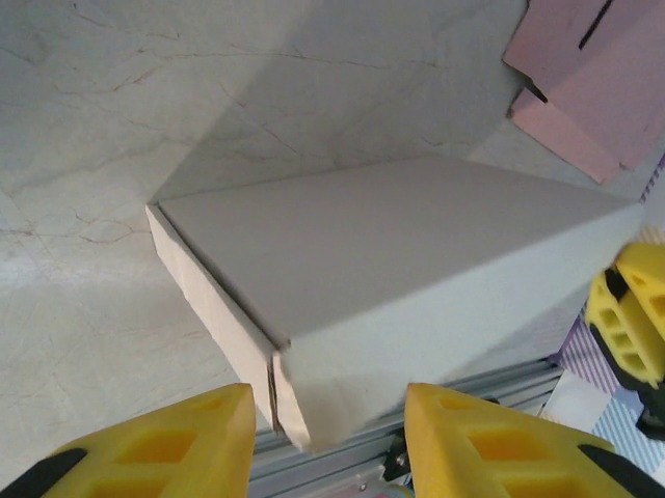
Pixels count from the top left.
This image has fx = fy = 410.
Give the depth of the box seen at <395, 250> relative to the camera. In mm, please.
133 millimetres
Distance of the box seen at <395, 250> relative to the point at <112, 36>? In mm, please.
137 millimetres
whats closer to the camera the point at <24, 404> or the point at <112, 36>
The point at <112, 36>
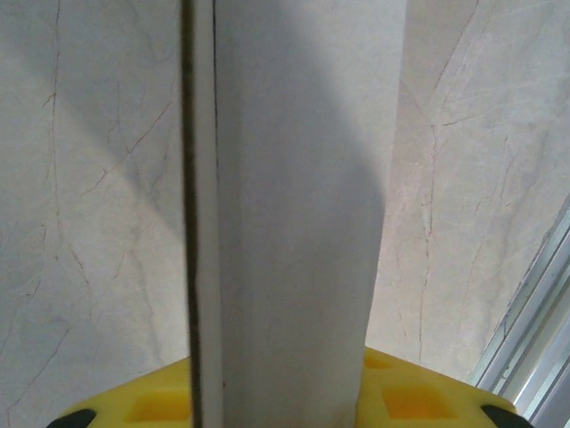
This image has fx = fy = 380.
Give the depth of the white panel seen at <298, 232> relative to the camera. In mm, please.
54 millimetres
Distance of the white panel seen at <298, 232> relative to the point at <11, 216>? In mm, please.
181 millimetres
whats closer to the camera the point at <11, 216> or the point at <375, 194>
The point at <375, 194>
